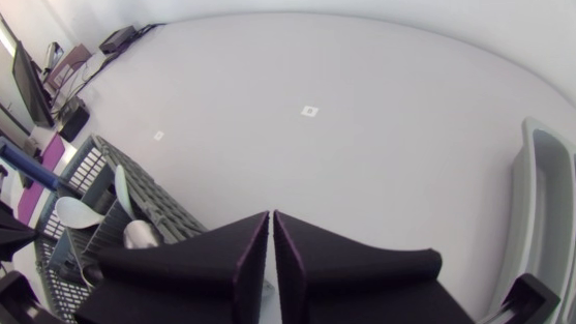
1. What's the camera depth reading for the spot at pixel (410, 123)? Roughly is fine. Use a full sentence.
The depth of the spot at pixel (410, 123) is 10 inches.
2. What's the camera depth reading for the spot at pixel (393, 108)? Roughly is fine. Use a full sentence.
The depth of the spot at pixel (393, 108) is 10 inches.
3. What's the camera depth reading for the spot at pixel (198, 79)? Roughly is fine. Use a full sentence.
The depth of the spot at pixel (198, 79) is 15 inches.
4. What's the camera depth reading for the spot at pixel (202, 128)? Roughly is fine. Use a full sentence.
The depth of the spot at pixel (202, 128) is 12 inches.
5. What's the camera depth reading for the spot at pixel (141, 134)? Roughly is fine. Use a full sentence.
The depth of the spot at pixel (141, 134) is 14 inches.
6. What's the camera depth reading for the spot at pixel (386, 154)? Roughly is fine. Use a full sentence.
The depth of the spot at pixel (386, 154) is 9 inches.
